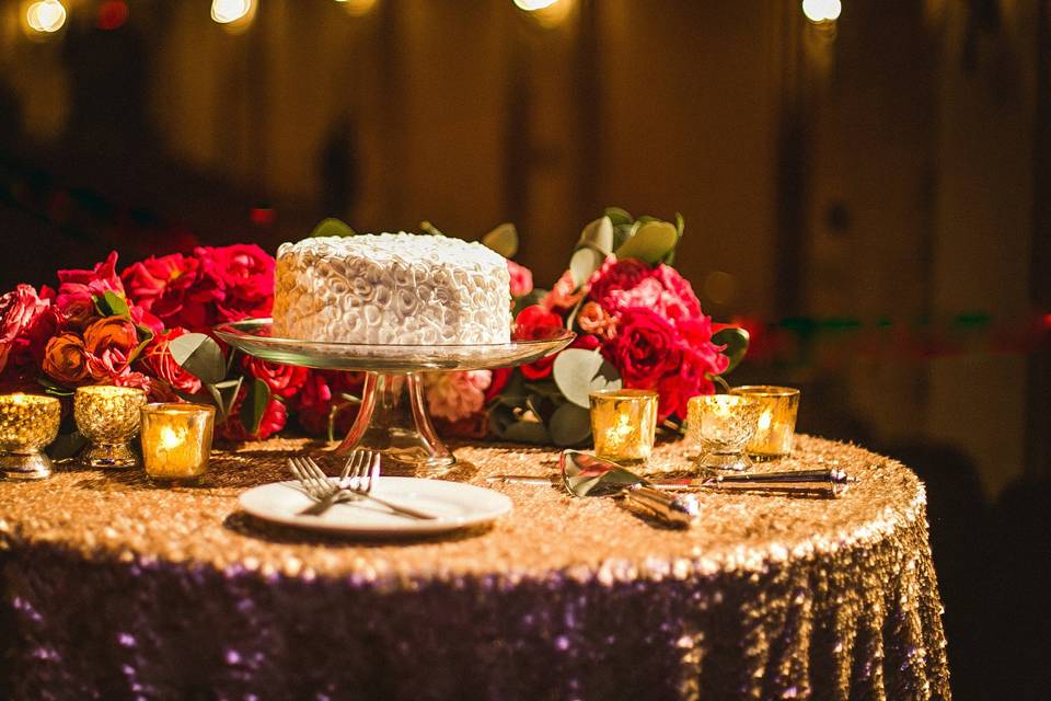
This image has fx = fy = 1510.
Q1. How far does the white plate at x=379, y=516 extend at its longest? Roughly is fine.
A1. 0.2 meters

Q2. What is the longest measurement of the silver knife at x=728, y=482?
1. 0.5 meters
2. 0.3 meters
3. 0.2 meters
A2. 2.

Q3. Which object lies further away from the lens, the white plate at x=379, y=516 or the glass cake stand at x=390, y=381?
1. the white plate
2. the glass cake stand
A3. 2.

